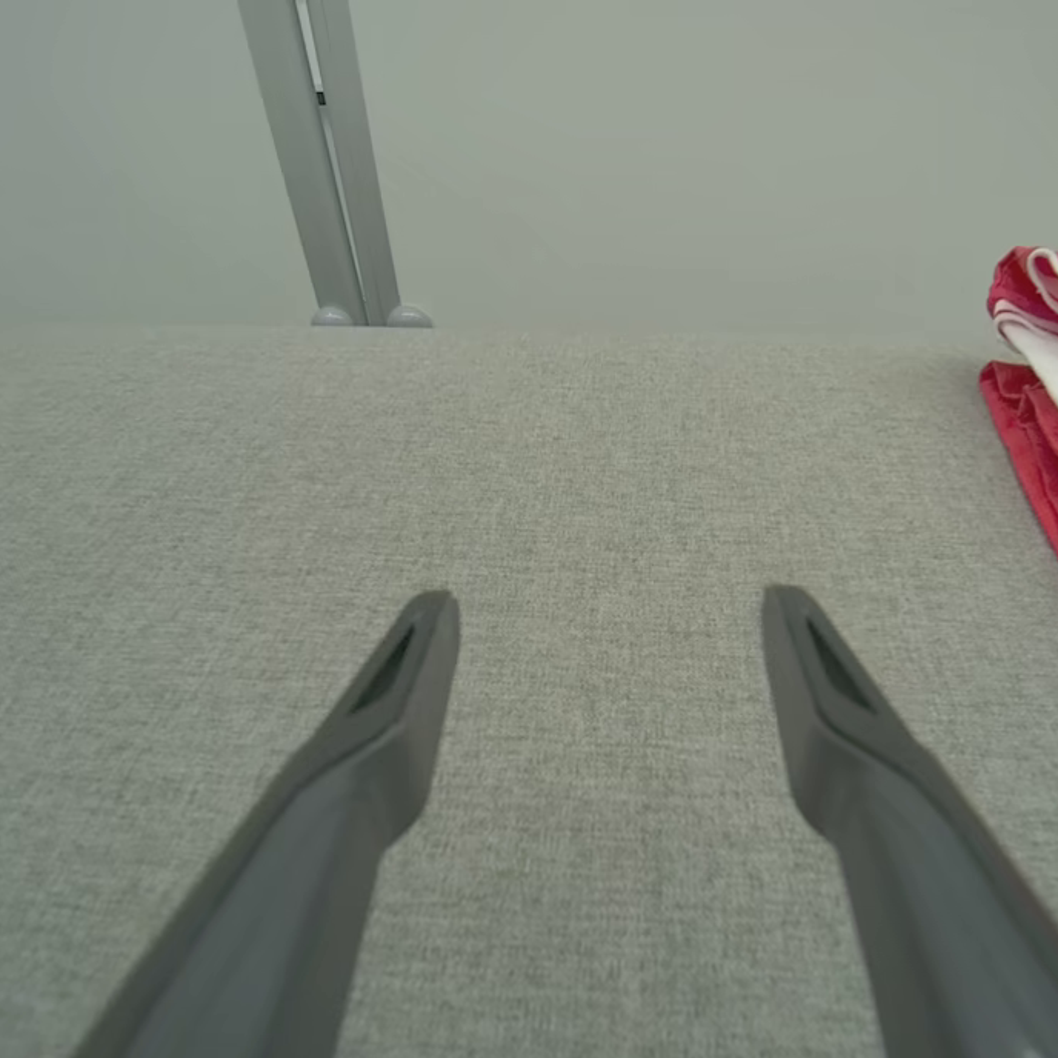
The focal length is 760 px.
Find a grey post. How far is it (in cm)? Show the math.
Pixel: (320, 156)
Edges: (282, 175), (372, 153)
Size in pixels = √((372 - 282)² + (175 - 153)²) = 93 px
Actual size ≈ 7.5 cm
Depth = focal length · actual size / size in pixels = 760 · 7.5 / 93 = 61.3 cm
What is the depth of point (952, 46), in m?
0.512
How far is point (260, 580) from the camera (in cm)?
19.7
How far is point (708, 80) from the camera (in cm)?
53.4
